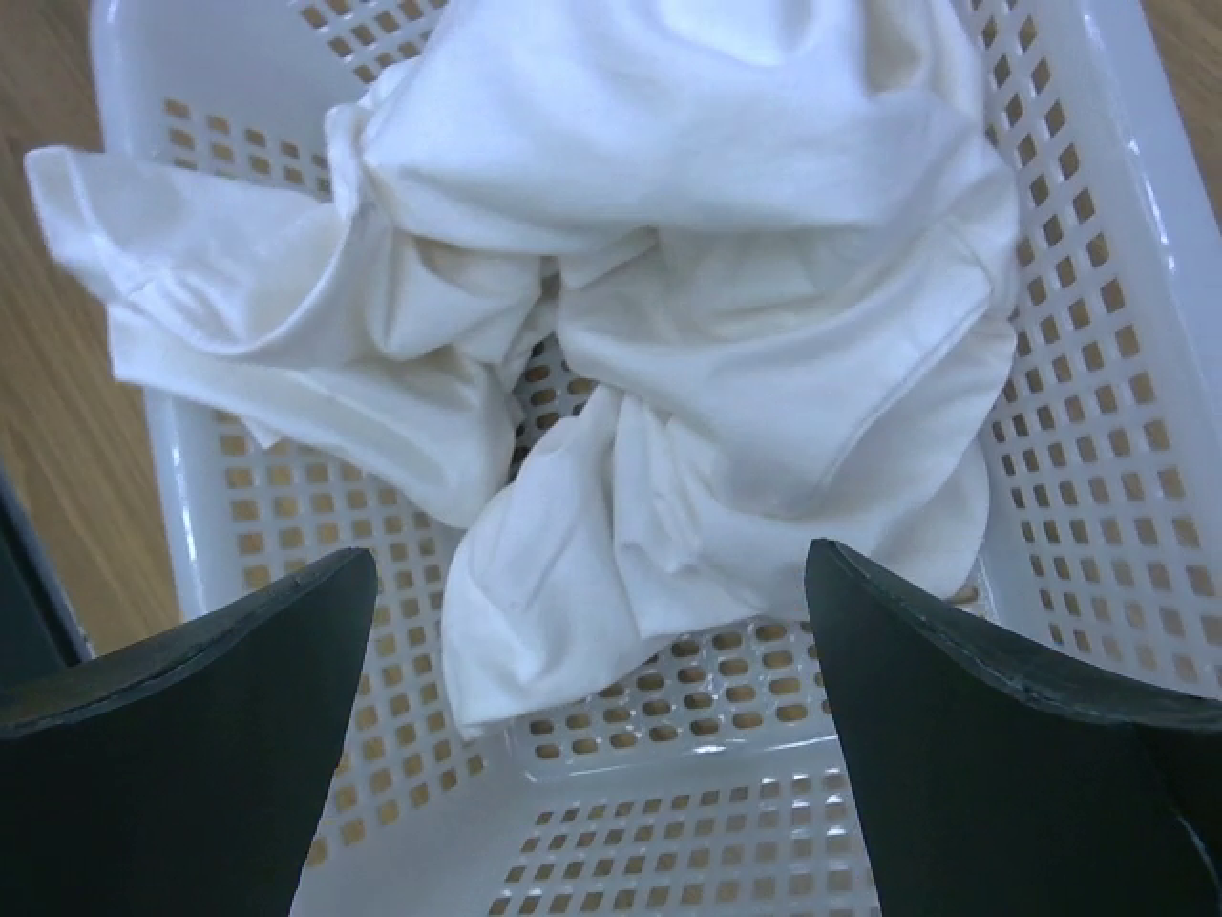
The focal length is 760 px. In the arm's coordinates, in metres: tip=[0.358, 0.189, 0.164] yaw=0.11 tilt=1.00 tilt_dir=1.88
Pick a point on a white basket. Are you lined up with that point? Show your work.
White basket: pixel (690, 791)
Where the gripper would land if lowered straight down: (677, 553)
Offset right in the image ≈ -0.011 m
Offset up in the image ≈ -0.087 m
Image right, in the arm's axes = (cos(yaw), sin(yaw)) = (cos(0.11), sin(0.11)) = (0.994, 0.110)
Image up, in the arm's axes = (-sin(yaw), cos(yaw)) = (-0.110, 0.994)
Move = offset right · image right + offset up · image up = -0.011 · (0.994, 0.110) + (-0.087) · (-0.110, 0.994) = (-0.001, -0.088) m
Goal = tip + move = (0.358, 0.189) + (-0.001, -0.088) = (0.357, 0.101) m
Distance to move = √((-0.001)² + (-0.088)²) = 0.088 m
Lined up (within 0.02 m)? 0.088 ≥ 0.02, so no
